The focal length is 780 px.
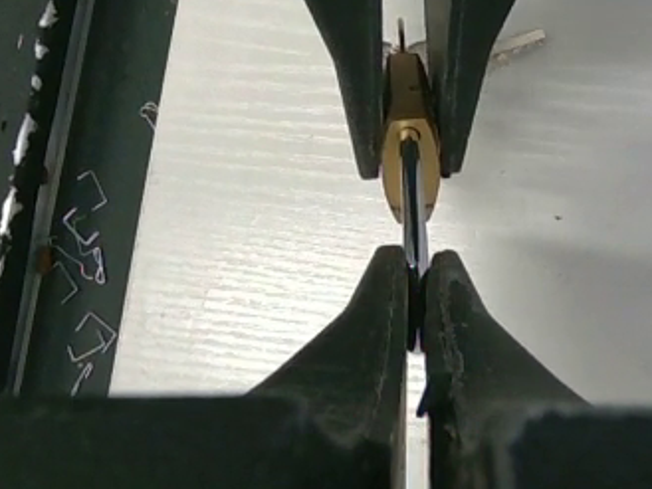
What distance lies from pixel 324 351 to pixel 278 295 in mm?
139

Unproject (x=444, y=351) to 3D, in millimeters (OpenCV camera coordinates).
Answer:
(15, 13, 95)

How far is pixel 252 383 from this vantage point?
237mm

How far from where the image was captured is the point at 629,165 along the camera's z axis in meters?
0.207

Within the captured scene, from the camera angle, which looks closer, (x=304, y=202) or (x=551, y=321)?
(x=551, y=321)

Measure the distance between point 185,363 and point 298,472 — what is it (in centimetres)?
20.9

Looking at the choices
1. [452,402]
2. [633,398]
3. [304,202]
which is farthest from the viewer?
[304,202]

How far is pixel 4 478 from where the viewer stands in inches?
1.40

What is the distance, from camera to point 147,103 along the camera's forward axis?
267 millimetres

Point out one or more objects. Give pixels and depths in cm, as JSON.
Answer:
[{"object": "key", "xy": [413, 200], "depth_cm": 15.9}]

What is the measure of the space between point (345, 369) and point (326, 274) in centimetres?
14.1

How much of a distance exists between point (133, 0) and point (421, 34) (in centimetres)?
10.5

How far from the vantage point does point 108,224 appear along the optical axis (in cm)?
27.1

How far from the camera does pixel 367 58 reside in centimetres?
15.0

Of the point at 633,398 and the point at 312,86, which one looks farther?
the point at 312,86

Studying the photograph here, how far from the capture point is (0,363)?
10.53 inches

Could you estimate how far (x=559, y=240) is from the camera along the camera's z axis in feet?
0.694

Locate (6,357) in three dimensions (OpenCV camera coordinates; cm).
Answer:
(-10.2, 3.6, 26.8)
